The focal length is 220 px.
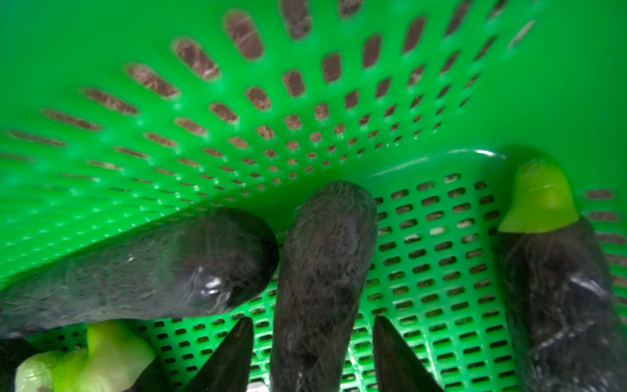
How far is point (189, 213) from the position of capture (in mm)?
89

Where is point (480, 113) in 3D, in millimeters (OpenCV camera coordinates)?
(54, -26, 70)

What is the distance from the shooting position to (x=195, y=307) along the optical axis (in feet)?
0.267

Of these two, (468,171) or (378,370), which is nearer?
(378,370)

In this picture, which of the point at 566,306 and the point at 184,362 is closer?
the point at 566,306

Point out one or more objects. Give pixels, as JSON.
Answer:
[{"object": "eggplant", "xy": [322, 271]}]

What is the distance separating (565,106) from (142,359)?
20.8 cm

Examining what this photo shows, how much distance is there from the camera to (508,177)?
94 mm

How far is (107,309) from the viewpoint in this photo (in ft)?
0.307

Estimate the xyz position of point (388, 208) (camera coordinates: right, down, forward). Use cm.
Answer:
(3.6, 0.3, 10.2)

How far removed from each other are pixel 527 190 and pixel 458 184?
0.022 metres

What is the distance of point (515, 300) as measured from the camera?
8.4 cm

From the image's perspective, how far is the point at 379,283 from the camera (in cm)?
10.9

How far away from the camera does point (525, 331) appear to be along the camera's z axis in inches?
3.19

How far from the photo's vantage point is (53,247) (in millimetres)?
89

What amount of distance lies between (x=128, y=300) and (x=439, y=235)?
13.7 cm

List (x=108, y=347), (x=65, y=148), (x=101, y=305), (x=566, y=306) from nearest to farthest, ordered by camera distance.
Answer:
(x=65, y=148) → (x=566, y=306) → (x=101, y=305) → (x=108, y=347)

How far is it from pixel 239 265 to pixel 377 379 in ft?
0.209
